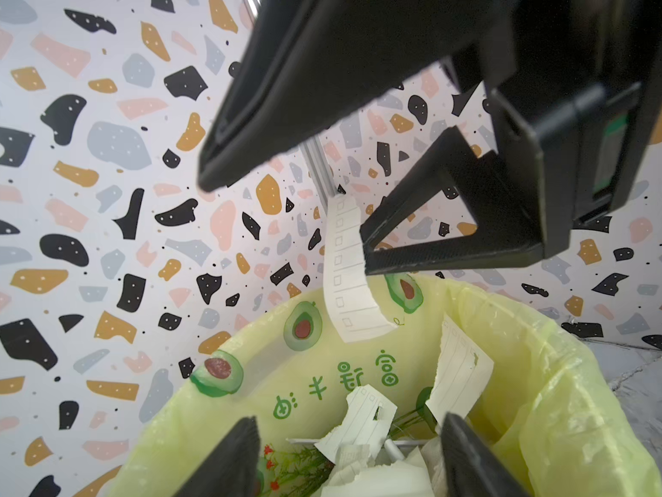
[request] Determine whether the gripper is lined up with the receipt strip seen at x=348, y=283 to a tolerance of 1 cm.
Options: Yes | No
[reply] No
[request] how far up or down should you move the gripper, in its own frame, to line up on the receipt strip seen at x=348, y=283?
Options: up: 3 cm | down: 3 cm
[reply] up: 3 cm
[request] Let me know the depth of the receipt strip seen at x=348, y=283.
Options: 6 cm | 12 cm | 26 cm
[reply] 12 cm
